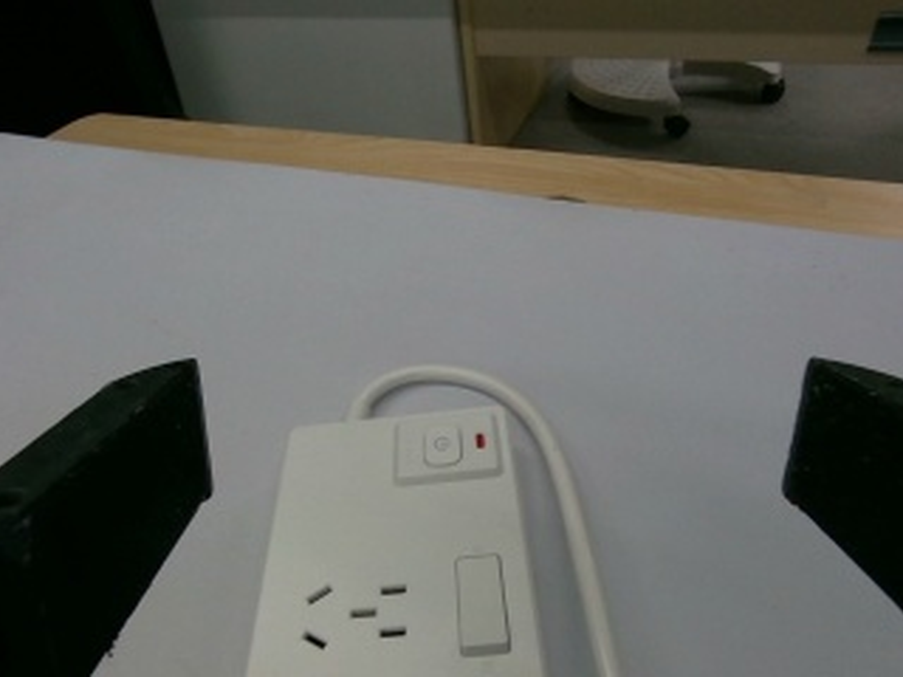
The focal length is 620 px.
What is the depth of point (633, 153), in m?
1.644
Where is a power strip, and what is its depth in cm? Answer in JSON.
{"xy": [396, 588], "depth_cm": 18.8}
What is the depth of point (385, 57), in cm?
143.5
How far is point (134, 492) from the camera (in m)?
0.074
